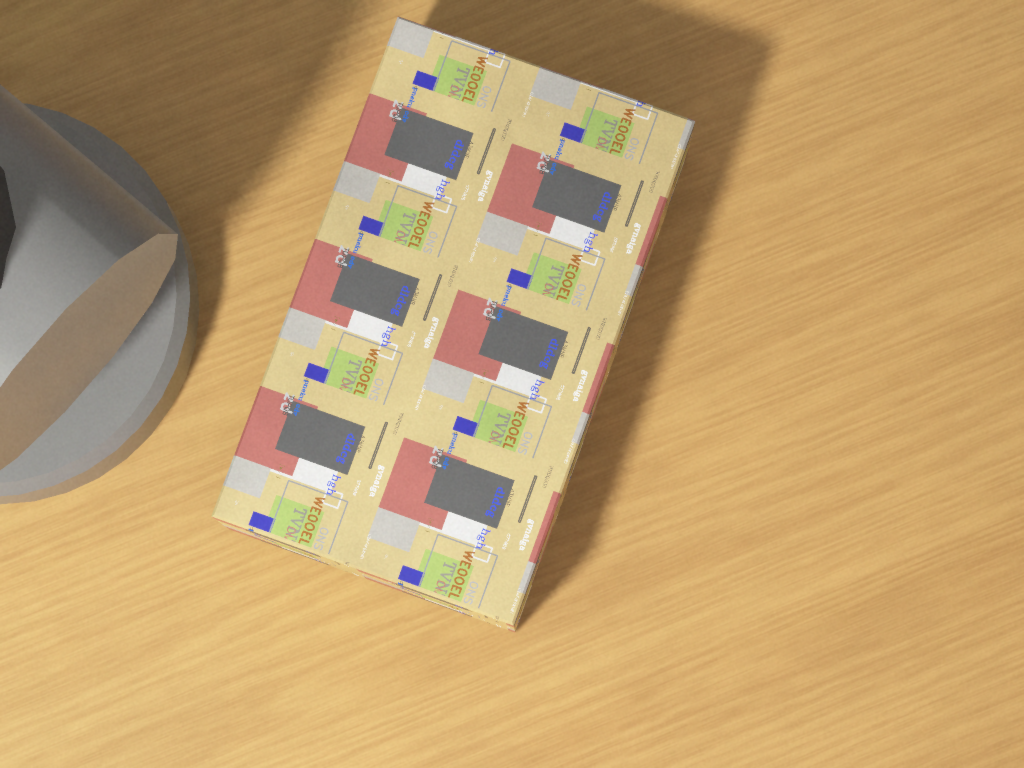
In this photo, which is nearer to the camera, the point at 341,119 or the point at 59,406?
the point at 59,406

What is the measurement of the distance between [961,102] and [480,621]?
240mm

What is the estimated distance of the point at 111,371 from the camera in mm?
1002

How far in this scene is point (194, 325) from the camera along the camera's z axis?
3.366 feet

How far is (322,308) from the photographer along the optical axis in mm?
981

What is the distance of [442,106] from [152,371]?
0.128m

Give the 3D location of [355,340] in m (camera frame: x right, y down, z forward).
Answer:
(-0.050, -0.014, 0.980)

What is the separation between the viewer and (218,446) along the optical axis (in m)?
1.034

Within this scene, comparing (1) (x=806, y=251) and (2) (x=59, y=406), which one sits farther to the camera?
(1) (x=806, y=251)

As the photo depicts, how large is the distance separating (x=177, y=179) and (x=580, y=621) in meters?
0.202

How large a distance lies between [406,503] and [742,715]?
140 millimetres

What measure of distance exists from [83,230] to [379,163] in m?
0.145

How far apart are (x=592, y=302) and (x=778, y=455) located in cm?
9.5

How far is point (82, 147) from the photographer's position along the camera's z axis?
3.317 feet

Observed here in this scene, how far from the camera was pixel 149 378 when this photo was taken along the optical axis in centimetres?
100.1

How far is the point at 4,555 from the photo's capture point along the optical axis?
1.030 metres

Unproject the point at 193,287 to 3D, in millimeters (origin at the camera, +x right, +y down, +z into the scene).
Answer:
(-106, -32, 1022)

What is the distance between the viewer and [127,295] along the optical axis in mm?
908

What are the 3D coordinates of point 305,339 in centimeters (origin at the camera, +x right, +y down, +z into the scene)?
(-6.6, -1.4, 98.0)

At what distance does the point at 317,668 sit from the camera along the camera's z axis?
102.4cm
